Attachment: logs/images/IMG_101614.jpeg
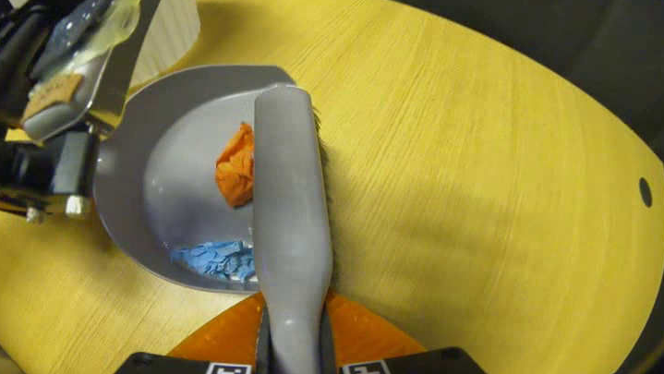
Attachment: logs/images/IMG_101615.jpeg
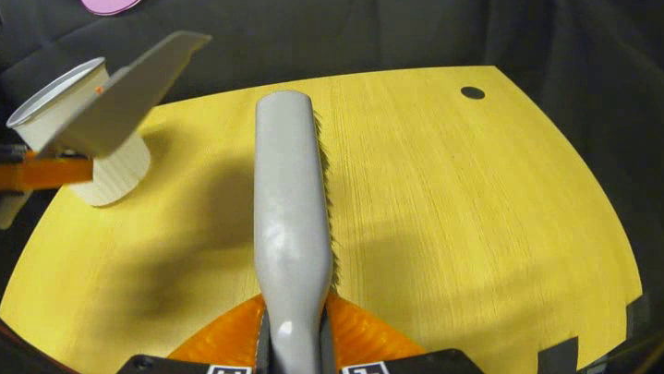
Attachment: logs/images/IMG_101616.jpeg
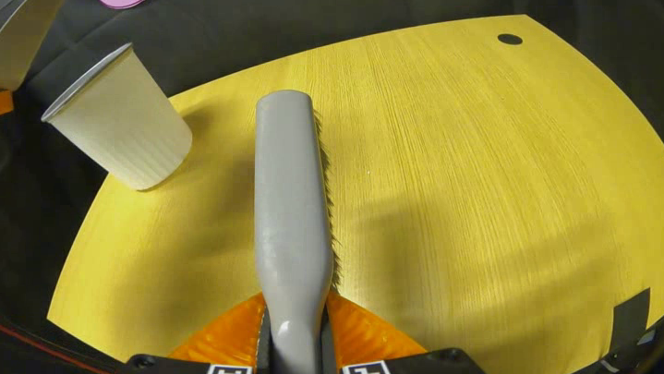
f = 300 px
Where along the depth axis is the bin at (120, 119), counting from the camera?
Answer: Roughly 11.0 inches
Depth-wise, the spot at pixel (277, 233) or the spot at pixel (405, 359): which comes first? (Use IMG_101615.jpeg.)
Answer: The spot at pixel (405, 359)
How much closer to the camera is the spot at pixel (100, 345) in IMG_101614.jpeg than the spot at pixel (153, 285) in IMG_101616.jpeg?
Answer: 3.0 inches
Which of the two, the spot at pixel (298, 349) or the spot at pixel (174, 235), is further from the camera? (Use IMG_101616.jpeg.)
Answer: The spot at pixel (174, 235)
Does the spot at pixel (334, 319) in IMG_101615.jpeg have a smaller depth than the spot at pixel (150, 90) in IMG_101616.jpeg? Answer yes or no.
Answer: Yes
